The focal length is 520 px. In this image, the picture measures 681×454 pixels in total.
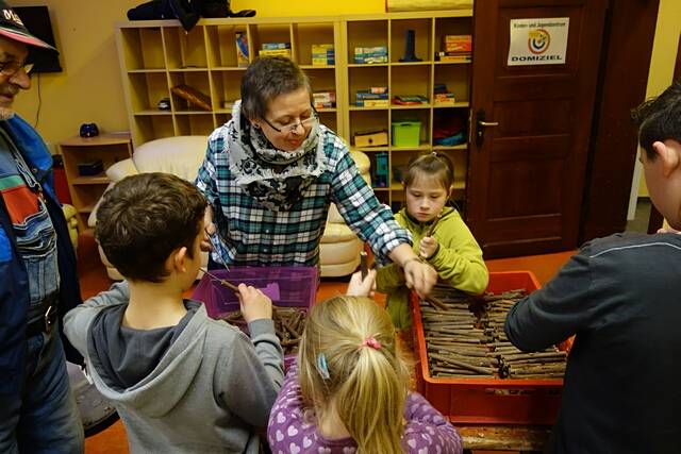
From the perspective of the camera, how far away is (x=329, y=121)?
207 inches

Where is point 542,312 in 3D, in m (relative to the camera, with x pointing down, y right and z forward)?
(0.19, 0.45, 1.16)

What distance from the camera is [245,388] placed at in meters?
1.17

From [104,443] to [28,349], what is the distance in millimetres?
1289

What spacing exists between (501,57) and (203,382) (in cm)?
357

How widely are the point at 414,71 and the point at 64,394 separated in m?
4.35

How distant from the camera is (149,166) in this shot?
14.7 ft

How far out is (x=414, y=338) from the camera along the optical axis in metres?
1.66

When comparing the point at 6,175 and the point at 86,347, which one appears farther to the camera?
the point at 6,175

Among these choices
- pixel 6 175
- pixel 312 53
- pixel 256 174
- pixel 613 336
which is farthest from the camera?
pixel 312 53

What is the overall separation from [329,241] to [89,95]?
127 inches

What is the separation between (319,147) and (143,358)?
3.00 feet

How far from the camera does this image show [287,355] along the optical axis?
1.51 meters

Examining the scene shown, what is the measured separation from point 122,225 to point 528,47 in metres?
3.64

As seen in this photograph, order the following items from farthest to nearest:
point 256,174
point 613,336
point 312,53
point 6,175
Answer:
1. point 312,53
2. point 256,174
3. point 6,175
4. point 613,336

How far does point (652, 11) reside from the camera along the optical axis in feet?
12.9

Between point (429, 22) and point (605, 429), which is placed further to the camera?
point (429, 22)

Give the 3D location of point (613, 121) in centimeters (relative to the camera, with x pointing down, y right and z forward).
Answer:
(-86, 223, 425)

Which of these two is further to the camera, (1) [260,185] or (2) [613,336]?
(1) [260,185]

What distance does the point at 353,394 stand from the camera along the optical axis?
0.96 meters

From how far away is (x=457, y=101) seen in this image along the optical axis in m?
5.07

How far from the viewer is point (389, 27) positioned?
459cm

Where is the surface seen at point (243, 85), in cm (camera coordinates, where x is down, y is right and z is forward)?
(-45, -31, 167)
